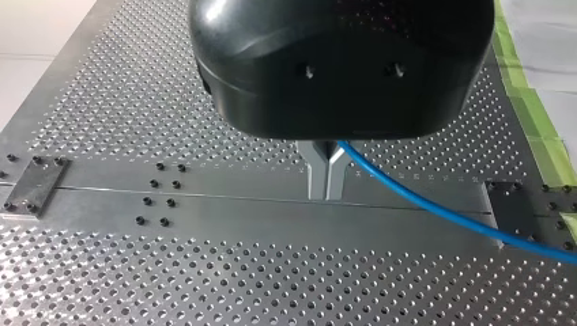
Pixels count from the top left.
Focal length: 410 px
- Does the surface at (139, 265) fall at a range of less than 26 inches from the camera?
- Yes
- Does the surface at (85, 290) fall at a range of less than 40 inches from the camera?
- Yes
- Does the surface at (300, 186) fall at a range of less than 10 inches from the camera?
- No
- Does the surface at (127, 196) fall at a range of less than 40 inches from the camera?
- Yes
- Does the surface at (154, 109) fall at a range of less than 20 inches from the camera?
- No
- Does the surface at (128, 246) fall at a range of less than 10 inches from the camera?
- No
